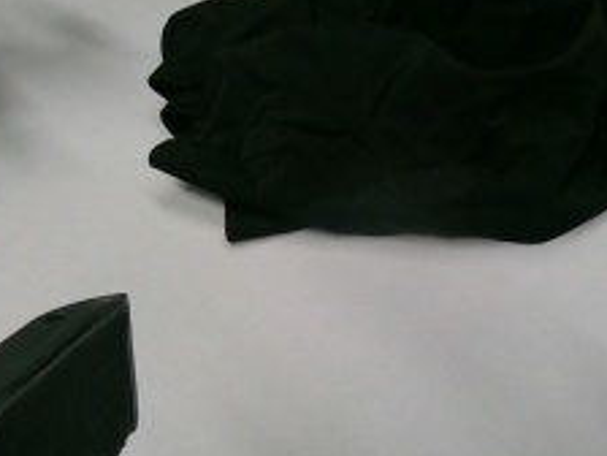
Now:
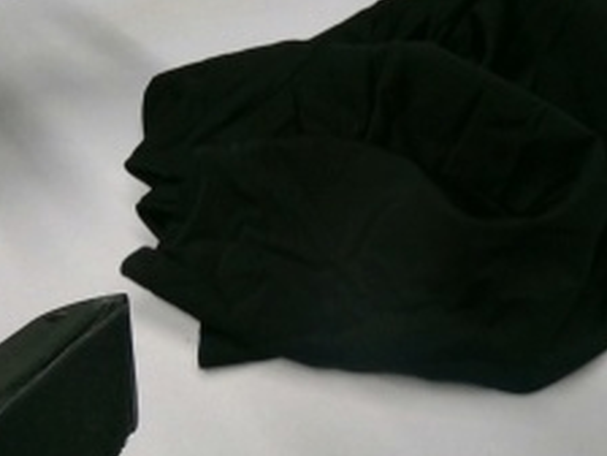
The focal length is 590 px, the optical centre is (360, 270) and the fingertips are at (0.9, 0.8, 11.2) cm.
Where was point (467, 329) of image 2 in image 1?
[480, 178]
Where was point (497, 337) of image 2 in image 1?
[508, 187]
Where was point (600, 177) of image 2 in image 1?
[599, 34]
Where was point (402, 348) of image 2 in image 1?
[421, 200]
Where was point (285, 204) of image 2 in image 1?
[304, 83]
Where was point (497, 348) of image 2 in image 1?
[509, 197]
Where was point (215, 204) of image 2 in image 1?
[236, 96]
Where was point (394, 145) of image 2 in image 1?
[404, 24]
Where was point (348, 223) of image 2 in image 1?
[364, 93]
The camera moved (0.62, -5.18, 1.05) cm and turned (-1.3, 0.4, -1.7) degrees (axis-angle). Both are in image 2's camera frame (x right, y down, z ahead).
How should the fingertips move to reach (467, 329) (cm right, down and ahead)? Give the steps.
Match in image 1: (480, 178)
Lens distortion: small
Corrected for the turn = (480, 178) rotated by (1.3, -0.4, 1.7) degrees = (479, 168)
Shift in y = 168 - 329 = -161 px
Pixels from centre = 168 - 270 = -102 px
Depth = (focal length * move down - pixels from centre * move ahead) / shift = (590 * (-5.18) - (-102) * 1.05) / (-161) = (-3056.2 - (-107.1)) / (-161) = -2949.1 / (-161) = 18.3 cm
Right of the camera = (x - centre x) * depth / focal length = (467 - 360) * 18.3 / 590 = 3.3 cm
Down from the camera = (y - centre y) * depth / focal length = (329 - 270) * 18.3 / 590 = 1.8 cm
From the fingertips = (right, down, depth) - fingertips = (3.3, 1.8, 18.3) - (0.9, 0.8, 11.2) = (2.4, 1.0, 7.1) cm
Is that point where the fingertips would close? no
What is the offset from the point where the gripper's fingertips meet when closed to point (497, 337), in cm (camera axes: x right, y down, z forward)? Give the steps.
Match in image 1: (508, 187)
Lens distortion: small
Corrected for the turn = (508, 187) rotated by (1.3, -0.4, 1.7) degrees = (507, 178)
Shift in y = 178 - 337 = -159 px
Pixels from centre = 178 - 270 = -92 px
Depth = (focal length * move down - pixels from centre * move ahead) / shift = (590 * (-5.18) - (-92) * 1.05) / (-159) = (-3056.2 - (-96.6)) / (-159) = -2959.6 / (-159) = 18.6 cm
Right of the camera = (x - centre x) * depth / focal length = (497 - 360) * 18.6 / 590 = 4.3 cm
Down from the camera = (y - centre y) * depth / focal length = (337 - 270) * 18.6 / 590 = 2.1 cm
From the fingertips = (right, down, depth) - fingertips = (4.3, 2.1, 18.6) - (0.9, 0.8, 11.2) = (3.4, 1.3, 7.4) cm
Is that point where the fingertips would close? no
